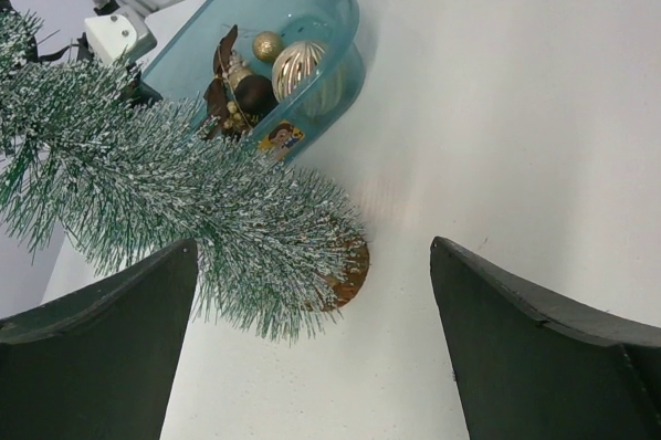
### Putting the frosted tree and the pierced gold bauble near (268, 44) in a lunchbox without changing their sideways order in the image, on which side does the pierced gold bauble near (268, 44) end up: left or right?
Right.

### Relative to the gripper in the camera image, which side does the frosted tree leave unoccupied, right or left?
Right.

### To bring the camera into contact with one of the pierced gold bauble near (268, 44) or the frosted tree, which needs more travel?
The pierced gold bauble.

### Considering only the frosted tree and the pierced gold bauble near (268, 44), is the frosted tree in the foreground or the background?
The foreground.

